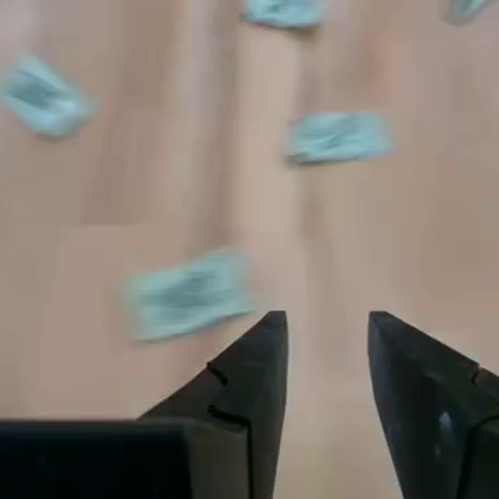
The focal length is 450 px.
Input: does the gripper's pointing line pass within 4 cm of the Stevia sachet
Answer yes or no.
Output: no
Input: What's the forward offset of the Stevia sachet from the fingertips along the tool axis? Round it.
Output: 11 cm
